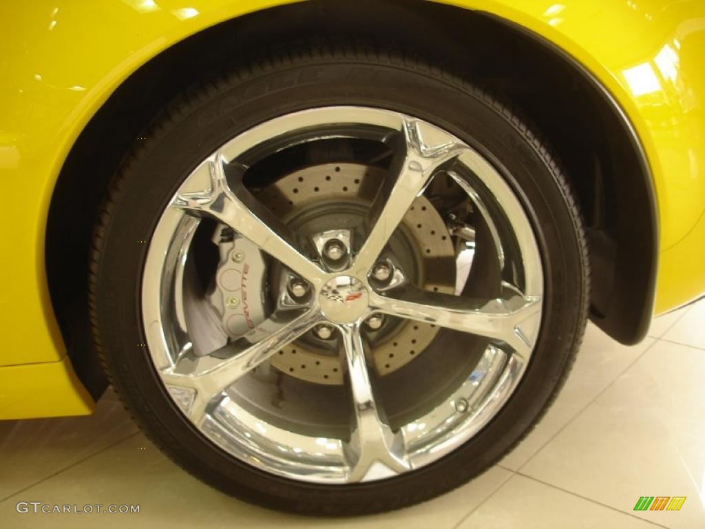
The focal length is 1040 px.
A string stretched from the silver brake caliper at 239,284 to the wheel center cap at 343,299 would measure 0.2 m.
Of the drilled brake rotor and the black tire, the shallower in depth is the black tire.
As the crow flies, the drilled brake rotor at 418,235 to the chrome alloy wheel at 336,304 is 0.2 m.
The chrome alloy wheel at 336,304 sits 1.4 m from the camera.
The distance of the black tire at 295,94 from point 648,377 is about 0.9 m.
